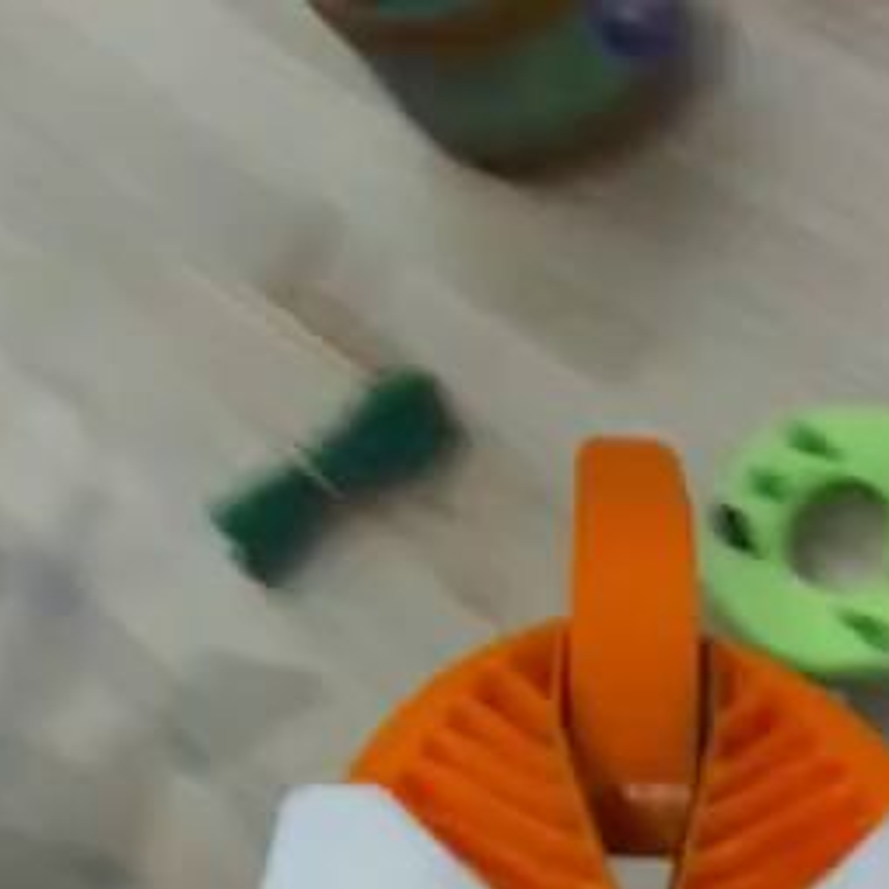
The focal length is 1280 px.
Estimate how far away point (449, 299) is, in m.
0.498
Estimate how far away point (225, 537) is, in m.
0.469
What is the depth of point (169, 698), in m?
0.485
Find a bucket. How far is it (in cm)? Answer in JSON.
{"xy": [526, 82], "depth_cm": 44.4}
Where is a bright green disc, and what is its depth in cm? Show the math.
Pixel: (869, 631)
Endpoints: (847, 407), (847, 677)
Size in the image = 677 - 407 = 270 px
Actual size ≈ 8.9 cm
Distance from the camera = focal length · actual size / size in the image = 1280 · 8.9 / 270 = 42.2 cm
